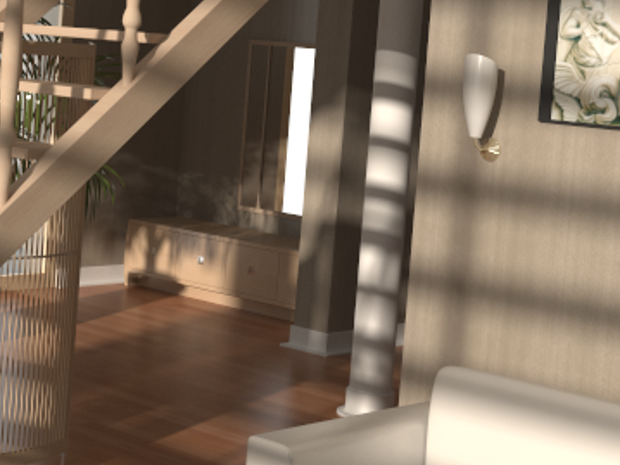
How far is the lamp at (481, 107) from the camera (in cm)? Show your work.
Opposite edges: (485, 55), (483, 157)
Real size ≈ 34.0 cm
Size in the image = √((485 − 483)² + (157 − 55)²) = 102 px
Focal length ≈ 1530 px
Distance from the camera = focal length × real size ÷ size in the image = 1530 × 34.0 ÷ 102 = 510.0 cm
